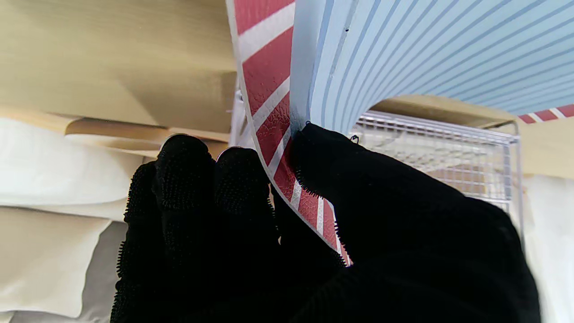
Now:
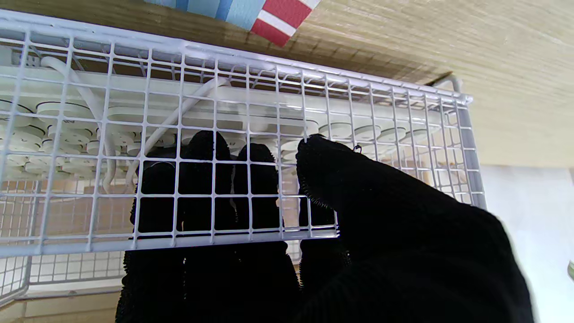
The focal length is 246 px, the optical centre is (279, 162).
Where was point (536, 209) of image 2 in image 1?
out of view
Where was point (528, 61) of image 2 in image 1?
[559, 117]
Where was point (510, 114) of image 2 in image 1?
[553, 140]
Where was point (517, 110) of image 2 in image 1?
[557, 138]
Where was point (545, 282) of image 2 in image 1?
out of view
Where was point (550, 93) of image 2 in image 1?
out of view
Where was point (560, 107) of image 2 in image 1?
out of view
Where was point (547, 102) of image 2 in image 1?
out of view
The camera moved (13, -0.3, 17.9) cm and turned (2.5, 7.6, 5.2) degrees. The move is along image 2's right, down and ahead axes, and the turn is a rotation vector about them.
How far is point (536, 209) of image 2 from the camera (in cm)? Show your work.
Same point in image 1: out of view, so can't triangulate
Depth by eye ≈ 53.0 cm
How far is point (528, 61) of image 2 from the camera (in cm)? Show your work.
Same point in image 1: (559, 117)
Lens distortion: too large to triangulate
Depth by eye ≈ 16.2 cm
